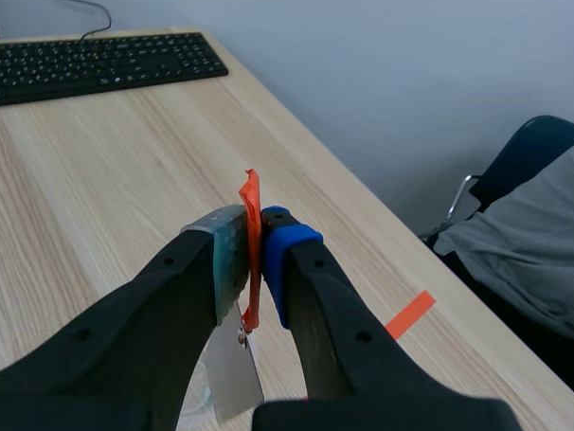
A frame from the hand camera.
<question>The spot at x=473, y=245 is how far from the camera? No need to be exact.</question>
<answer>29 in.</answer>
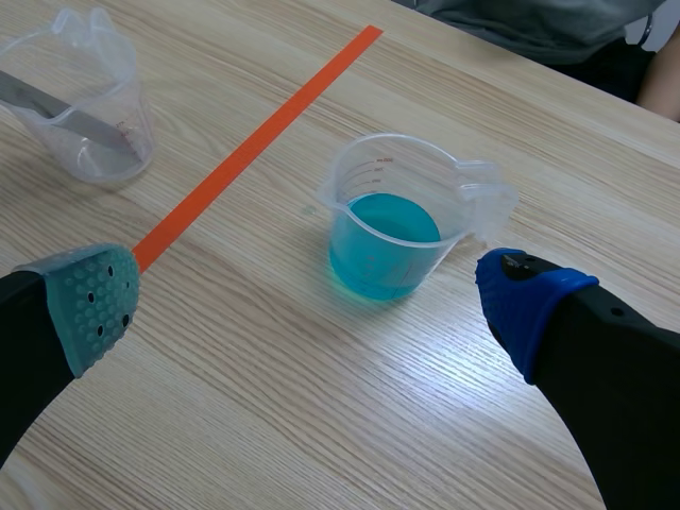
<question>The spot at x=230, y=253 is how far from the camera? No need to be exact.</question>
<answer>12 in.</answer>
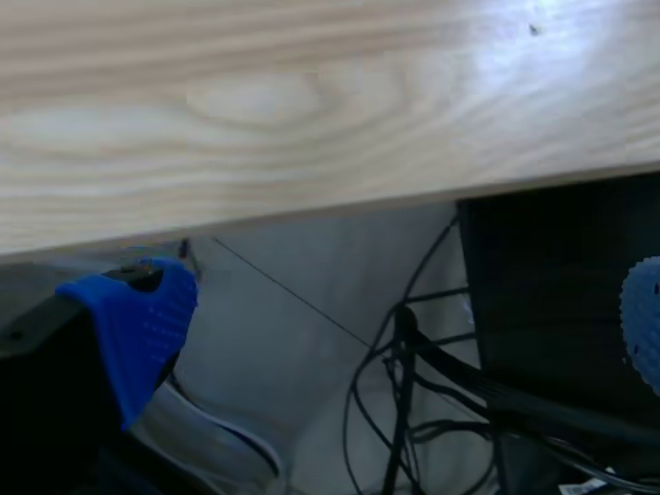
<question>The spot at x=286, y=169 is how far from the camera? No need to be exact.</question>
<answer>5 in.</answer>
